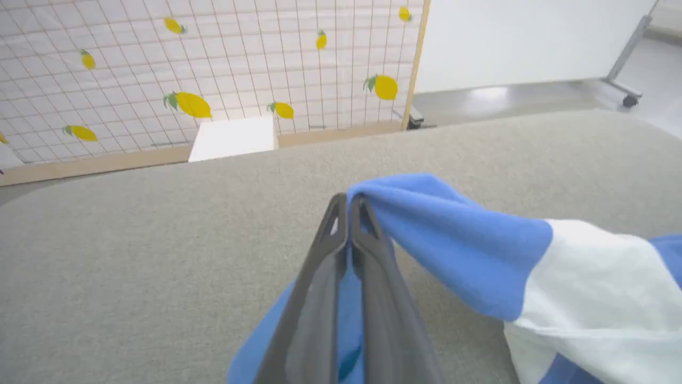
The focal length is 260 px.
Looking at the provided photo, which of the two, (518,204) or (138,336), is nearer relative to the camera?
(138,336)

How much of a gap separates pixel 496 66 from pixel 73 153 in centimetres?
155.0

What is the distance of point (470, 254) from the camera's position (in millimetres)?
117

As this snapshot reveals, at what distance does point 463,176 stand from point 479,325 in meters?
0.170

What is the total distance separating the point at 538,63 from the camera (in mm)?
1087

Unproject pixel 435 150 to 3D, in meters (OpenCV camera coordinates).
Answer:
(0.130, -0.044, 0.353)

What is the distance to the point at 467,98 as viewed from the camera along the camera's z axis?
1.144 metres

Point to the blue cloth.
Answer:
[453, 234]

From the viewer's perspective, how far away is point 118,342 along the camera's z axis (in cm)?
18.3

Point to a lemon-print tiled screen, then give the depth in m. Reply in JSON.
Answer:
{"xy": [213, 64], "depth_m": 0.682}

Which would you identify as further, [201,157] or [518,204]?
[201,157]

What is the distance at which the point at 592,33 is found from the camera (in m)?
1.035

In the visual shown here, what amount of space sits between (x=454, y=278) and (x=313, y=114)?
0.791 meters

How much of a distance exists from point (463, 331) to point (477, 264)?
0.107 m

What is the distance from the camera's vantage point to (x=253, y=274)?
0.220 meters

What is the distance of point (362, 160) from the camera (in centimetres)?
33.7

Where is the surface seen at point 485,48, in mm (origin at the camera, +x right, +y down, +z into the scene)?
(564, -523, 994)

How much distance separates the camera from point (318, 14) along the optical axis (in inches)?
25.78

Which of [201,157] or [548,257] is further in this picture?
[201,157]
